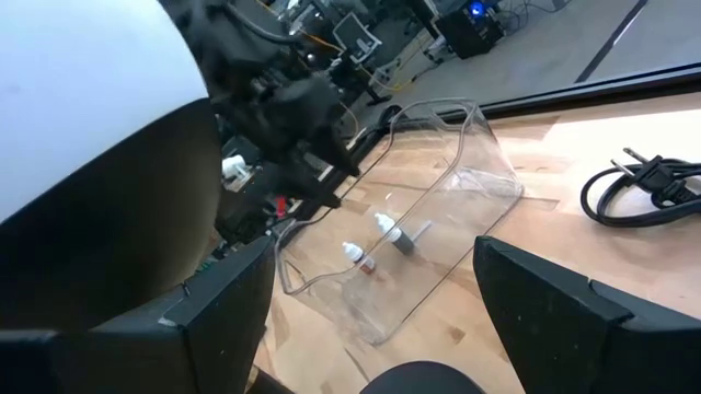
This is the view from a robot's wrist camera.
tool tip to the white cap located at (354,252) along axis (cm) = 30
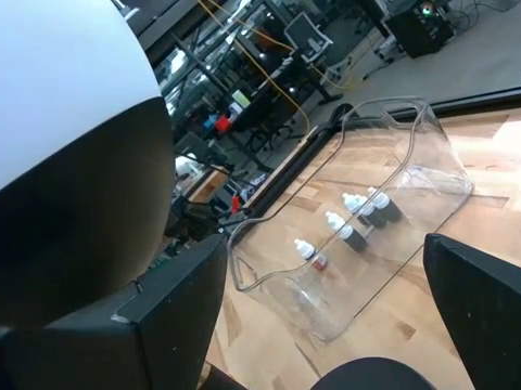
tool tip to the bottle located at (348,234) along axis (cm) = 28
